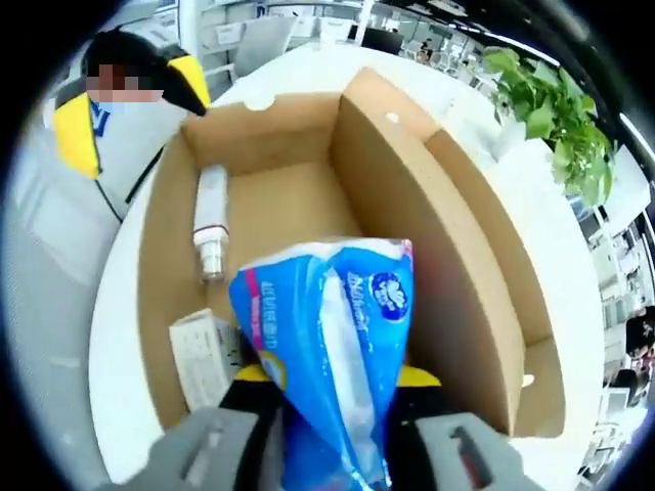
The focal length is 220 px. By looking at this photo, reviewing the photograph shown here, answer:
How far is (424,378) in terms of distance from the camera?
8.0 cm

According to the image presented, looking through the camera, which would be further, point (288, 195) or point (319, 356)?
point (288, 195)

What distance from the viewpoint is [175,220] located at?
4.67 inches

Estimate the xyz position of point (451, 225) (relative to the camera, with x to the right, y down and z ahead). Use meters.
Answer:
(0.065, -0.021, 0.108)

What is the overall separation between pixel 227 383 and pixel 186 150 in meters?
0.188

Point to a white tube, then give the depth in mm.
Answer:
[212, 220], 147 mm

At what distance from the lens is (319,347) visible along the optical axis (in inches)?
2.84

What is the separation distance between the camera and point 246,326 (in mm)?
82

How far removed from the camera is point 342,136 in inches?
7.19

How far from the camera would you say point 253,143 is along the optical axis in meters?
0.175

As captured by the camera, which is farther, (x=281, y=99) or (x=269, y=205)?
(x=269, y=205)

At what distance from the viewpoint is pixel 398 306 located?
8.4 centimetres

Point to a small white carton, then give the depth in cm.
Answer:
[206,359], 8.1 cm

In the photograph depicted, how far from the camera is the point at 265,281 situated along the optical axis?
0.086 metres

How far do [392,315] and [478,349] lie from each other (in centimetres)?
5.7

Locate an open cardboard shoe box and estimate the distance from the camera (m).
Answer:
(450, 256), 0.101 m

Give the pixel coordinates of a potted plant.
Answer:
(559,113)

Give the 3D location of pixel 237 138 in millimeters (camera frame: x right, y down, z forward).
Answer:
(-93, -117, 162)

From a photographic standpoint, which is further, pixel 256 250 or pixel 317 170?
pixel 317 170

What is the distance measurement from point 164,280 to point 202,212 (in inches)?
3.06

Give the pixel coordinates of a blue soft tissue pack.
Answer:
(329, 349)

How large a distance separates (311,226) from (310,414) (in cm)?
15.5
